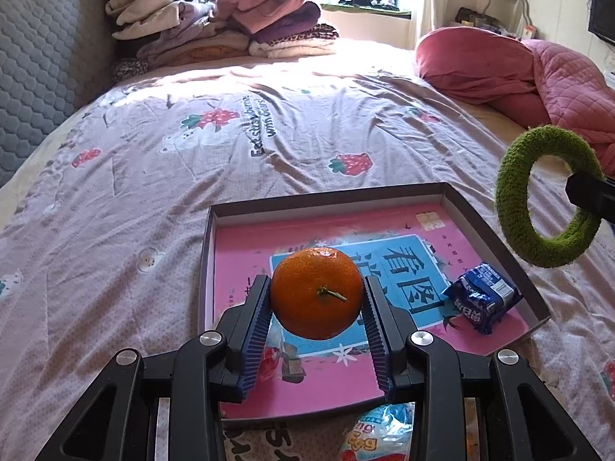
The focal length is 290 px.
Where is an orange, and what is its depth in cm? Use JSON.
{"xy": [317, 285], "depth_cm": 10.3}
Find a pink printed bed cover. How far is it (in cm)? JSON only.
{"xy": [90, 272], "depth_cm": 23.8}
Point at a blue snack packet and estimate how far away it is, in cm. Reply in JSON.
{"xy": [482, 294], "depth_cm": 22.3}
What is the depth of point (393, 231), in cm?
32.5
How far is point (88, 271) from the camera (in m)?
0.240
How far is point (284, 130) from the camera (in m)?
0.500
